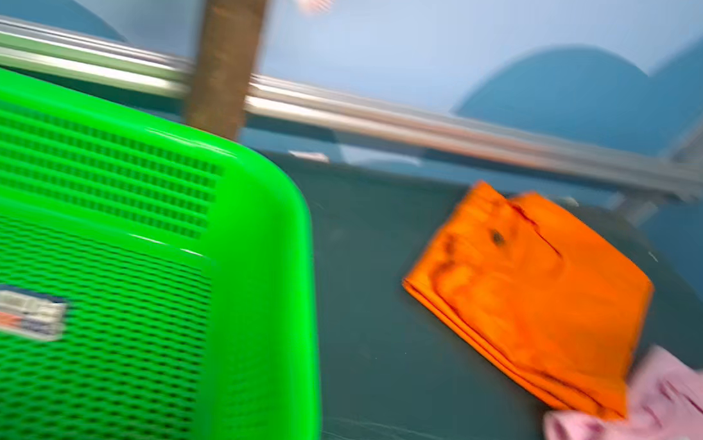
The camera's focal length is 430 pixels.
For this image, determine the depth of point <310, 126>. Reply in plain English. -> Point <310, 126> sits about 50.5 cm away.
Which is nearer to the camera, would you say: point <398, 164> or point <409, 343>? Reply in plain English. -> Point <409, 343> is closer.
Please identify which of point <637, 287> and point <343, 180> is nearest the camera. Reply in plain English. -> Point <343, 180>, by the look of it.
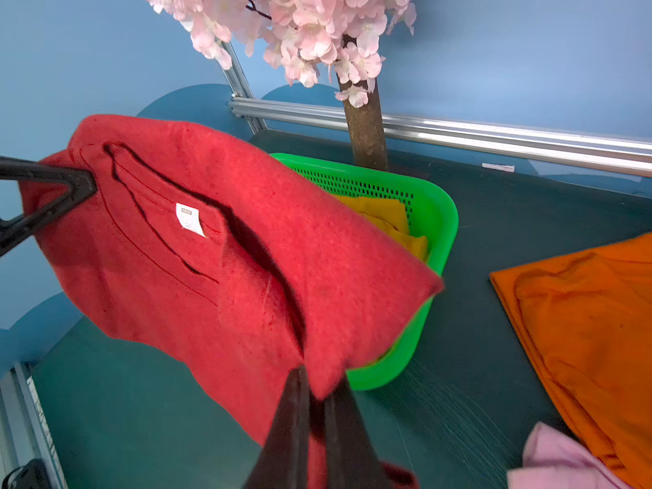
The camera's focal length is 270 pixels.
For this image, determine the depth of point <563, 125>. Reply in plain English. -> Point <563, 125> sits about 39.4 cm away.
Which is nearer to the camera, would you say: point <358, 438> or point <550, 463>? Reply in plain English. -> Point <358, 438> is closer.
Please identify which of point <278, 95> and point <293, 16> is nearest the camera. Reply in plain English. -> Point <293, 16>, by the look of it.
